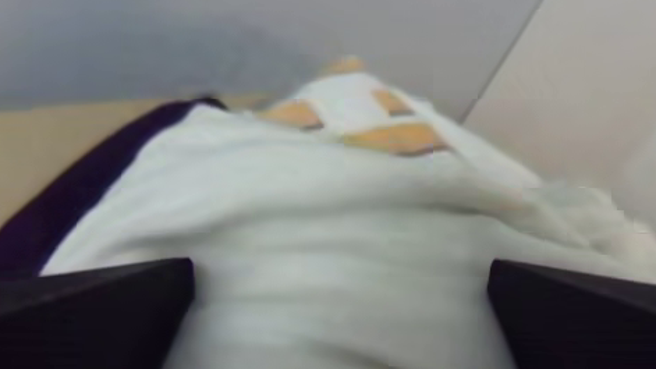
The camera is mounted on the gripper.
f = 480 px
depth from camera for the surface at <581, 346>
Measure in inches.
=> 2.7 inches
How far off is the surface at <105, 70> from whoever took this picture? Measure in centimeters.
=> 34.4 centimeters
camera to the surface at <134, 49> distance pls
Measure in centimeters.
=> 34.1 centimeters
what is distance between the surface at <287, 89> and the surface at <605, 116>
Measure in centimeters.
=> 38.8 centimeters
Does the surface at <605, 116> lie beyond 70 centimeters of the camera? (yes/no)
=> no
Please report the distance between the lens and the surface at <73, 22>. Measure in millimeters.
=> 296 millimeters
